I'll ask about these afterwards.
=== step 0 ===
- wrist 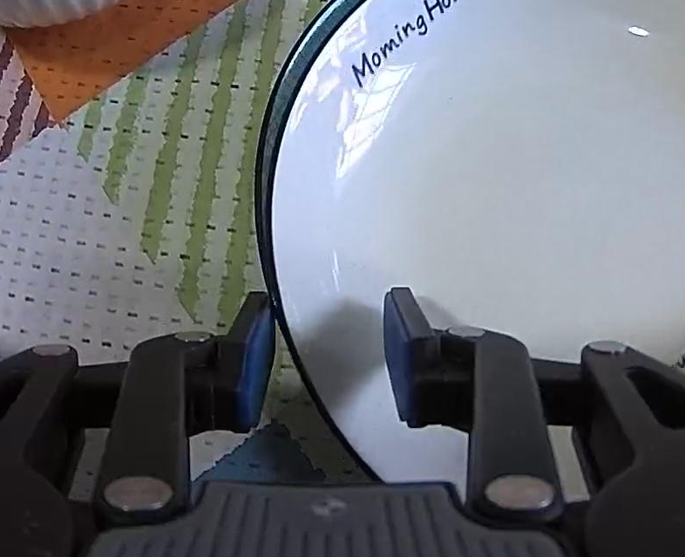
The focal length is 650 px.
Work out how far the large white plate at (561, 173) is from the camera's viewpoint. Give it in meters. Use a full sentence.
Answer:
The range from the camera to the large white plate at (561, 173) is 0.187m.
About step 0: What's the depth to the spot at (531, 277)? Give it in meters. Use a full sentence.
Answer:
The distance from the camera to the spot at (531, 277) is 0.179m.
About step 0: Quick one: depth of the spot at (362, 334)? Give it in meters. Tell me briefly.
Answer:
The depth of the spot at (362, 334) is 0.163m.
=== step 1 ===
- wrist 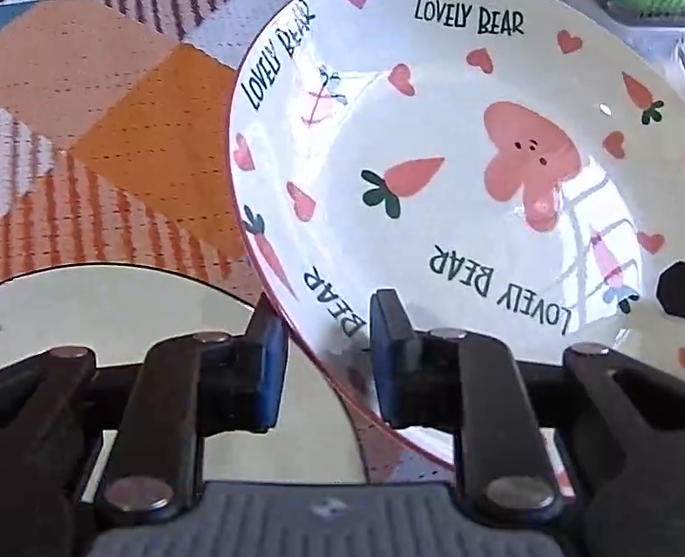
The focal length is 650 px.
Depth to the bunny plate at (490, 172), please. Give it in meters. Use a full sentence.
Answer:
The camera's distance to the bunny plate at (490, 172) comes out to 0.203m.
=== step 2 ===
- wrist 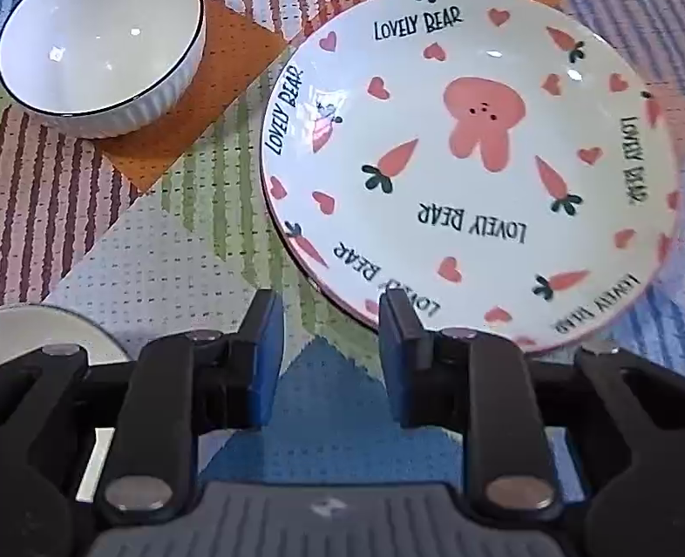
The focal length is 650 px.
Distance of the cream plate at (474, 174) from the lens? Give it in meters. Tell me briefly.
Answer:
The cream plate at (474, 174) sits 0.305m from the camera.
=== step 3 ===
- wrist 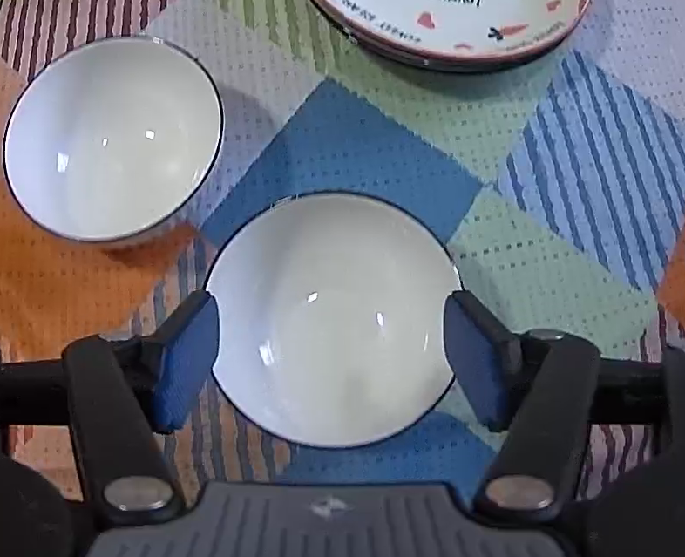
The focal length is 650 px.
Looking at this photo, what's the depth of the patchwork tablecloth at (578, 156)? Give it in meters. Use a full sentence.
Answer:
The patchwork tablecloth at (578, 156) appears at a camera distance of 0.374m.
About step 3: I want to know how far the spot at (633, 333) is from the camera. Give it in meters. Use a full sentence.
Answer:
The distance between the lens and the spot at (633, 333) is 0.344m.
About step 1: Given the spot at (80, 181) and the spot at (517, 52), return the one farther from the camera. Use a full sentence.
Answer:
Looking at the spot at (80, 181) and the spot at (517, 52), the one further back is the spot at (80, 181).
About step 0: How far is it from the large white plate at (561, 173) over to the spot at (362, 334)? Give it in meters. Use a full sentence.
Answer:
In the real scene, the large white plate at (561, 173) and the spot at (362, 334) are separated by 0.079m, point to point.
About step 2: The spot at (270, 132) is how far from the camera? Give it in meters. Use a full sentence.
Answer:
The distance between the lens and the spot at (270, 132) is 0.283m.
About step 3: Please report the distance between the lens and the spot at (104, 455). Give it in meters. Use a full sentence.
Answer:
The camera sees the spot at (104, 455) at a depth of 0.071m.
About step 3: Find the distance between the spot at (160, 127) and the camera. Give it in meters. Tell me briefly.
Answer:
The spot at (160, 127) is at a depth of 0.346m.
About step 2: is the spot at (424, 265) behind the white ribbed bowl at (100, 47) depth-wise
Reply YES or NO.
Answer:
NO
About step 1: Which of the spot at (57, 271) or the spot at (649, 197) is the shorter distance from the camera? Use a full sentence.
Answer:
Of the spot at (57, 271) and the spot at (649, 197), the one in front from the camera's view is the spot at (649, 197).
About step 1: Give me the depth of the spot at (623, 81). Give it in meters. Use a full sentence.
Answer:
The distance between the lens and the spot at (623, 81) is 0.212m.
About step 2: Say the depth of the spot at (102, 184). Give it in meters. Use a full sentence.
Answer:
In camera coordinates, the spot at (102, 184) has a depth of 0.337m.
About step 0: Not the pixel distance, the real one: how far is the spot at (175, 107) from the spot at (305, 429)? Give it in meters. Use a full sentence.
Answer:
The 3D distance between the spot at (175, 107) and the spot at (305, 429) comes to 0.112m.
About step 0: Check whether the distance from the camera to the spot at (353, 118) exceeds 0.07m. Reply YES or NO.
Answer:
YES
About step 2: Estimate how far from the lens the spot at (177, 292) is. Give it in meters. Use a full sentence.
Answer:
The image puts the spot at (177, 292) at a depth of 0.315m.
